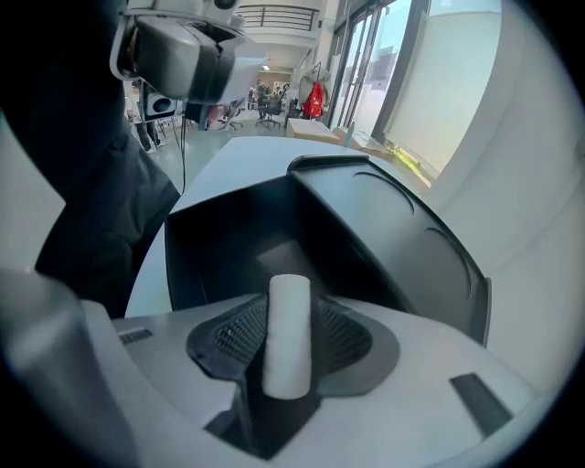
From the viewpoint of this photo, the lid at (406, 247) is 94 millimetres away.
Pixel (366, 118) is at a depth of 1164 millimetres.
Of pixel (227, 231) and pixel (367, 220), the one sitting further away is pixel (227, 231).
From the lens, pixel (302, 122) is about 883 millimetres away.
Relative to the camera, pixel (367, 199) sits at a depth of 127 millimetres.
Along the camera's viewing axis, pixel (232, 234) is 164 millimetres out.
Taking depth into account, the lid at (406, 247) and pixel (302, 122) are 1145 millimetres apart.
